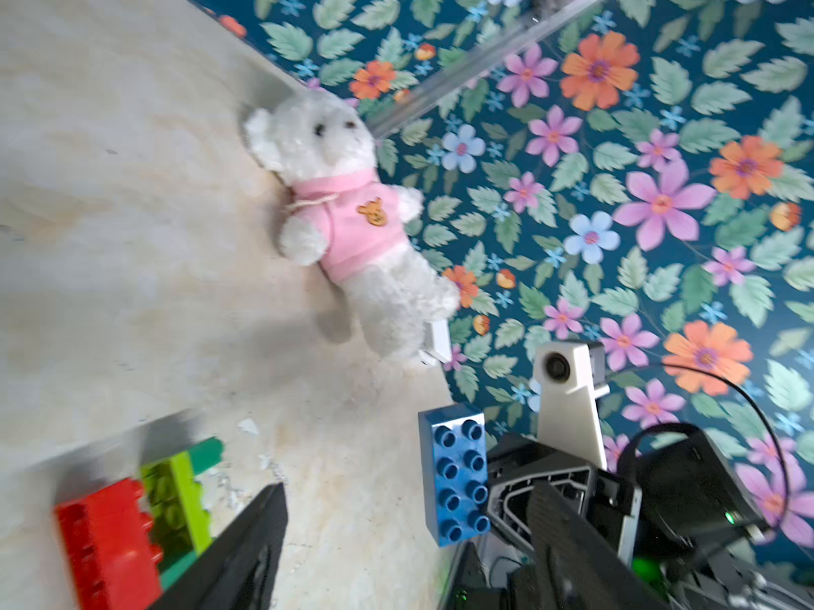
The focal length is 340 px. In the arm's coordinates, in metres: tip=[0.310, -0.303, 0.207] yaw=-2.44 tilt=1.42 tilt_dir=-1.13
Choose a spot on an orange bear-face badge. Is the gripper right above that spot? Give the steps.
Orange bear-face badge: at (371, 210)
Spot straight below the gripper: (91, 570)
Gap right in the picture ≈ 0.061 m
Gap up in the picture ≈ 0.331 m
Picture right, in the arm's axes = (cos(yaw), sin(yaw)) = (cos(-2.44), sin(-2.44)) = (-0.764, -0.645)
Picture up, in the arm's axes = (-sin(yaw), cos(yaw)) = (0.645, -0.764)
Move = gap right × picture right + gap up × picture up = 0.061 × (-0.764, -0.645) + 0.331 × (0.645, -0.764) = (0.167, -0.292) m
Target = tip + move = (0.310, -0.303) + (0.167, -0.292) = (0.477, -0.595) m
Length of the move = √(0.167² + (-0.292)²) = 0.336 m
Lined up (within 0.02 m)? 0.336 ≥ 0.02, so no
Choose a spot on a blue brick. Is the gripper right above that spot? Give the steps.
Blue brick: at (449, 426)
Spot straight below the gripper: (91, 570)
Gap right in the picture ≈ 0.057 m
Gap up in the picture ≈ 0.050 m
Picture right, in the arm's axes = (cos(yaw), sin(yaw)) = (cos(-2.44), sin(-2.44)) = (-0.764, -0.645)
Picture up, in the arm's axes = (-sin(yaw), cos(yaw)) = (0.645, -0.764)
Move = gap right × picture right + gap up × picture up = 0.057 × (-0.764, -0.645) + 0.050 × (0.645, -0.764) = (-0.011, -0.075) m
Target = tip + move = (0.310, -0.303) + (-0.011, -0.075) = (0.299, -0.378) m
Length of the move = √((-0.011)² + (-0.075)²) = 0.076 m
Lined up (within 0.02 m)? 0.076 ≥ 0.02, so no
